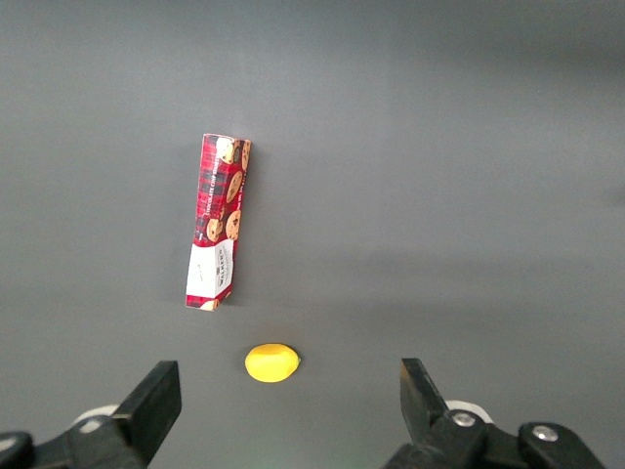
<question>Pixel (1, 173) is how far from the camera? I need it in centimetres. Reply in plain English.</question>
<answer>From the lens, pixel (1, 173) is about 48.2 cm away.</answer>
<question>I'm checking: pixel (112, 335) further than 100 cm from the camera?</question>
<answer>No.</answer>
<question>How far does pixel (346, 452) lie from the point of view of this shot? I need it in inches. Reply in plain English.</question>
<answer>In camera coordinates, pixel (346, 452) has a depth of 25.8 in.</answer>
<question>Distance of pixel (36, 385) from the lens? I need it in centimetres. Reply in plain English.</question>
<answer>From the viewpoint of this photo, pixel (36, 385) is 61.5 cm away.</answer>
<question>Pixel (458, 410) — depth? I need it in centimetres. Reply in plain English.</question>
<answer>Along the camera's viewing axis, pixel (458, 410) is 10.2 cm out.</answer>
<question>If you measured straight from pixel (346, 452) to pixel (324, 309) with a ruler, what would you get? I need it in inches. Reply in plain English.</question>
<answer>Pixel (346, 452) and pixel (324, 309) are 10.7 in apart.</answer>
